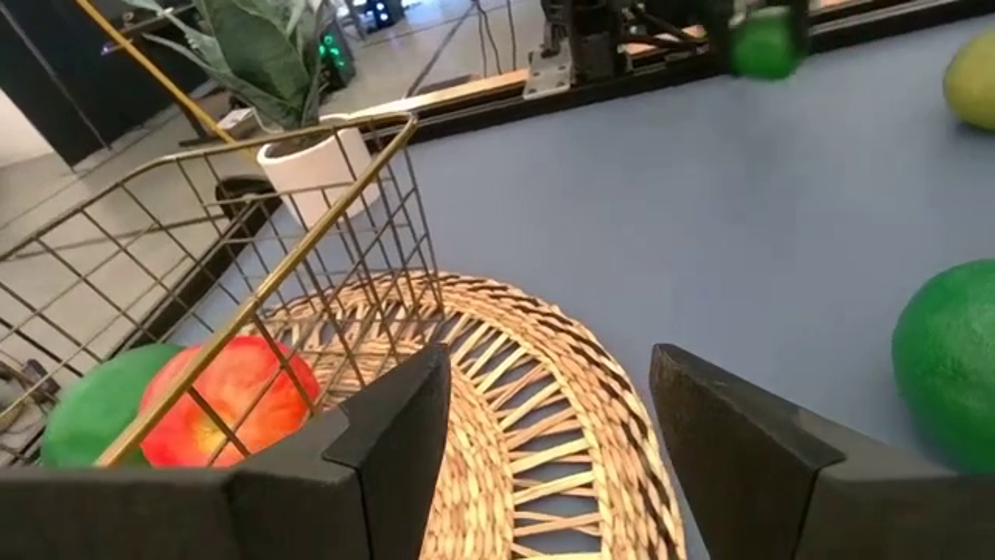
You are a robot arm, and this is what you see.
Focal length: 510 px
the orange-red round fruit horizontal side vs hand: Left.
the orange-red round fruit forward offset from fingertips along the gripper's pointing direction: 80 mm.
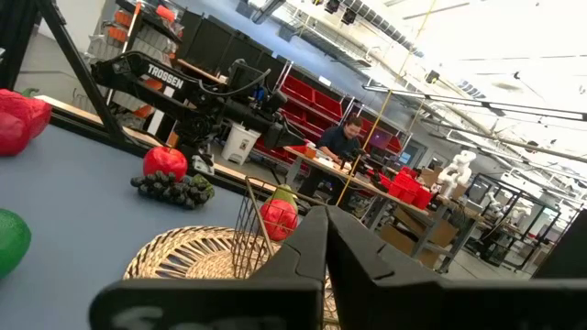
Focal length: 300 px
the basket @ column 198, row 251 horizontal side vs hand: Left.
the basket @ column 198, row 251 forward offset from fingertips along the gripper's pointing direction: 265 mm.
